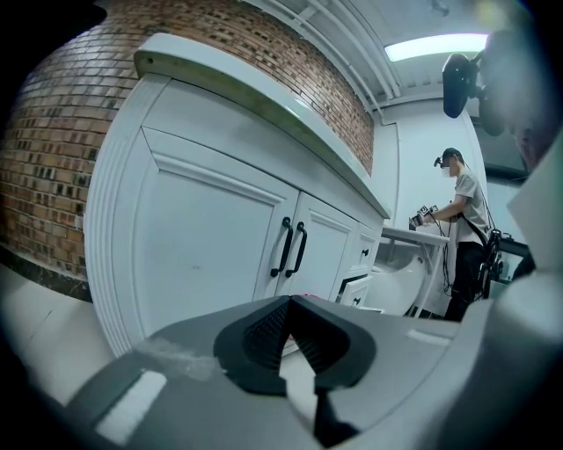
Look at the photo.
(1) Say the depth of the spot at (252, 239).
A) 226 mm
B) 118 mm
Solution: A) 226 mm
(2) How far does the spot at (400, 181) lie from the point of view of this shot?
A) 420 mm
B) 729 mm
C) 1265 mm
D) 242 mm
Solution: C) 1265 mm
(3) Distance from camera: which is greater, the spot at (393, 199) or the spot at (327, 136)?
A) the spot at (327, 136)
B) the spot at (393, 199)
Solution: B) the spot at (393, 199)
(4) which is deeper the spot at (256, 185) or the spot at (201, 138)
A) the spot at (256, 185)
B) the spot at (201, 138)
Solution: A) the spot at (256, 185)
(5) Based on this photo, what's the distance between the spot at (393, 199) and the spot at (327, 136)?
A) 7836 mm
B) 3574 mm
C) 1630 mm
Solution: C) 1630 mm
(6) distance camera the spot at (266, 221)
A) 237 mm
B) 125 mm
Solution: A) 237 mm
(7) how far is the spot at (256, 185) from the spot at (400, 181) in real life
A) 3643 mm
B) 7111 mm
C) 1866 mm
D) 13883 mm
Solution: C) 1866 mm
